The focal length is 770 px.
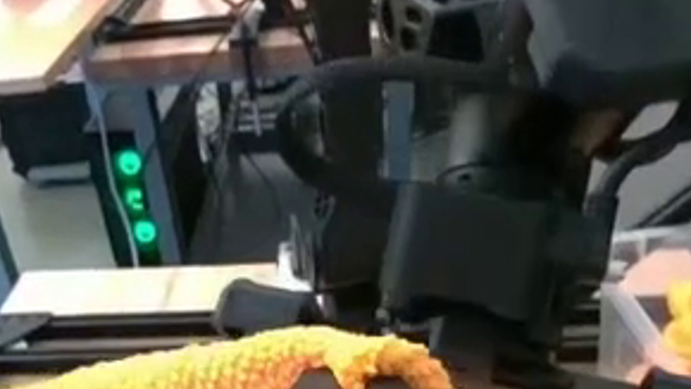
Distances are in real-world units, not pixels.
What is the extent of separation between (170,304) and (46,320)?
0.431 ft

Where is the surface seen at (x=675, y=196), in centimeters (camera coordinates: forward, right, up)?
(64.9, 26.5, -0.4)

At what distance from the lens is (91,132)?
227.5cm

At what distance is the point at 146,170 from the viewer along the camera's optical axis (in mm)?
2134

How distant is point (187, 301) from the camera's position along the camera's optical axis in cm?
81.5

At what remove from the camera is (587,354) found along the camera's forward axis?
705 millimetres

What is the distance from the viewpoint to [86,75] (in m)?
1.72

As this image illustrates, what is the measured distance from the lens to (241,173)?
9.555ft

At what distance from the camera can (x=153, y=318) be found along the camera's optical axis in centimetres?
78.2

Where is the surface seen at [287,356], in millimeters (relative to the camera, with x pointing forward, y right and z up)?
(107, -8, -23)

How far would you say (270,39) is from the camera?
1684 millimetres

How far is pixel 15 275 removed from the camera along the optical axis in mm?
1859

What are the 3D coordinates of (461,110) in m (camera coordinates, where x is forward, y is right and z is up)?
(0.287, 0.041, 0.029)
